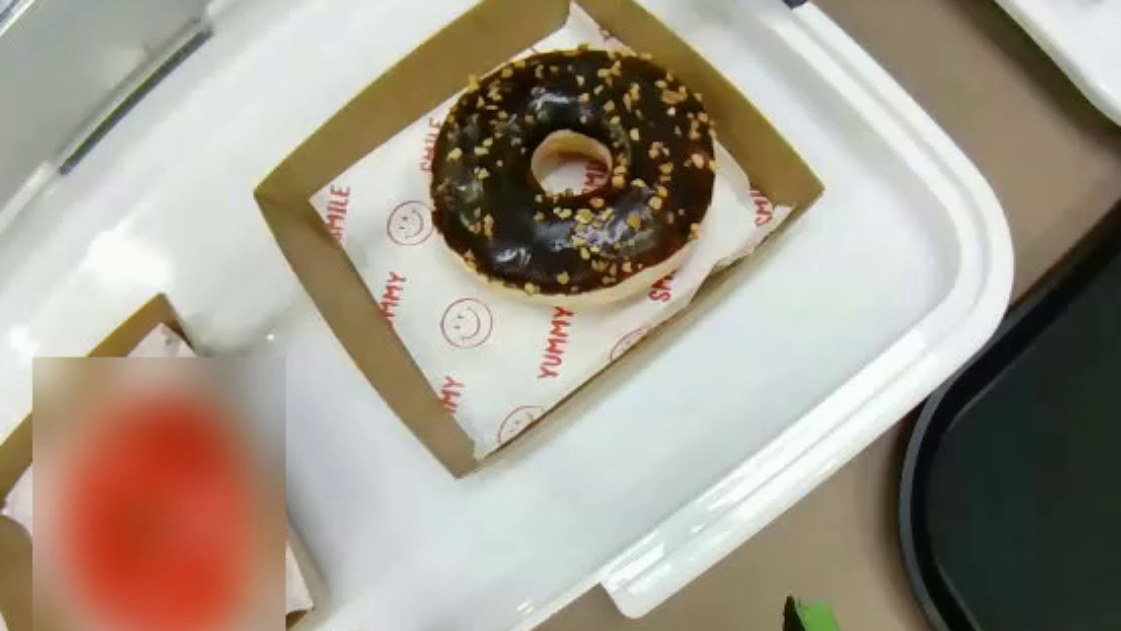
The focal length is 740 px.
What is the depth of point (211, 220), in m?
0.28
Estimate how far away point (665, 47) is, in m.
0.23
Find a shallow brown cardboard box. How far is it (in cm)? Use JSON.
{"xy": [532, 5], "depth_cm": 23.8}
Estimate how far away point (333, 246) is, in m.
0.26
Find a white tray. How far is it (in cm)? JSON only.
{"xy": [884, 289], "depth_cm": 22.2}
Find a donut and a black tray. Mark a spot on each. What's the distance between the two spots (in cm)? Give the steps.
Donut: at (601, 244), depth ≈ 20.7 cm
Black tray: at (1032, 481), depth ≈ 20.9 cm
Gap across the image ≈ 17.0 cm
Depth gap = 20.9 - 20.7 = 0.2 cm
Total distance = √(gap across the image² + depth gap²) = √(17.0² + 0.2²) = 17.0 cm
